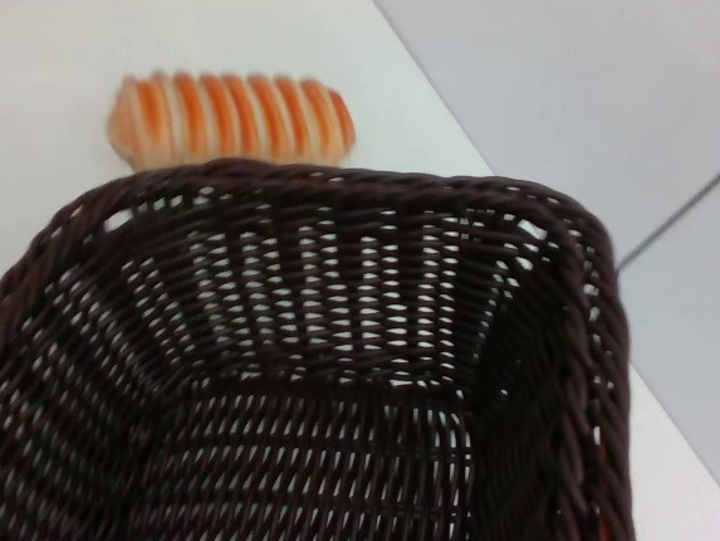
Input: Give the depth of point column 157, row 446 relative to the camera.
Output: 370mm
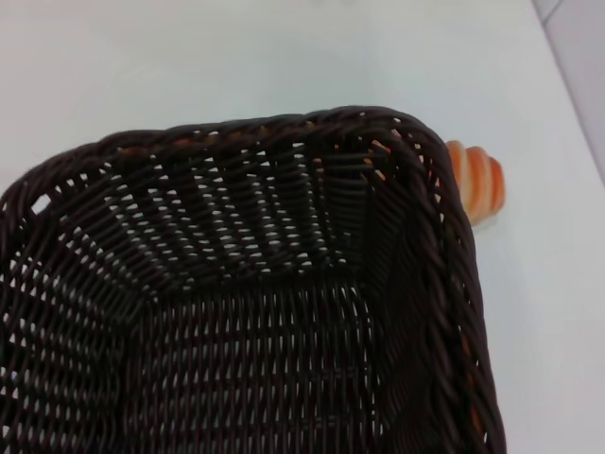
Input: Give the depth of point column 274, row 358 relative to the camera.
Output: 351mm
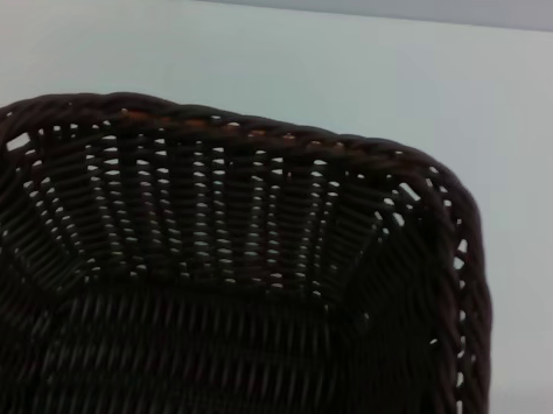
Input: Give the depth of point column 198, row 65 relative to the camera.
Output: 464mm
